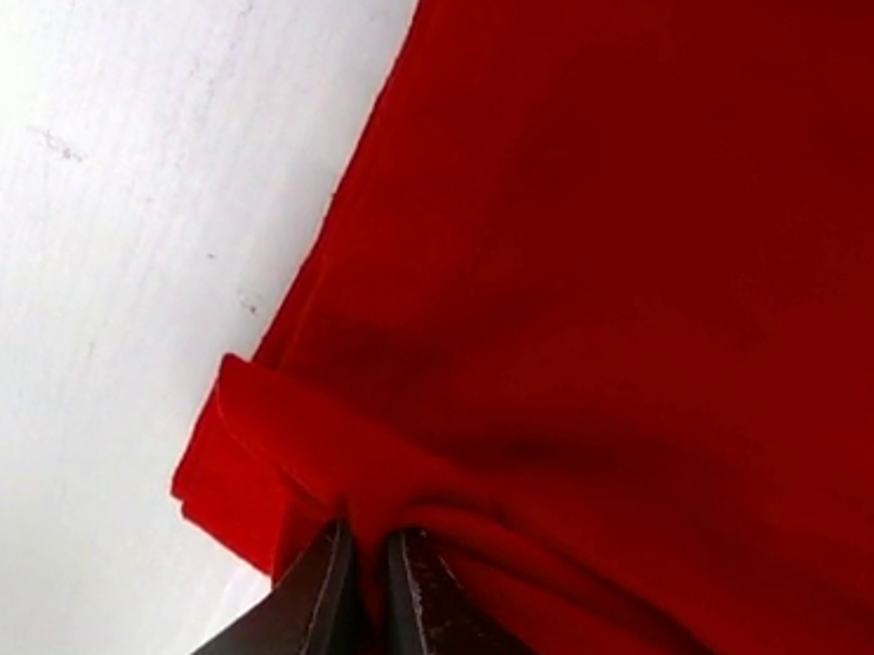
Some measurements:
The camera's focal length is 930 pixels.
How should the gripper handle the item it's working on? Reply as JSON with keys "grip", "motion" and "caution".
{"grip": "pinch the bunched fold firmly between both fingertips", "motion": "lift slowly and let the loose part hang before moving sideways", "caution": "thin layers can slip out or drag, so check the hold before lifting fully"}
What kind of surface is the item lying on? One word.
table
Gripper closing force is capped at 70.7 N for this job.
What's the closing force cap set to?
70.7 N
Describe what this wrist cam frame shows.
Two dark gripper fingertips at the bottom edge are pinching a fold of red cloth that is spread over a scuffed white surface.
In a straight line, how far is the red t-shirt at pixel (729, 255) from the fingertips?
7.3 cm
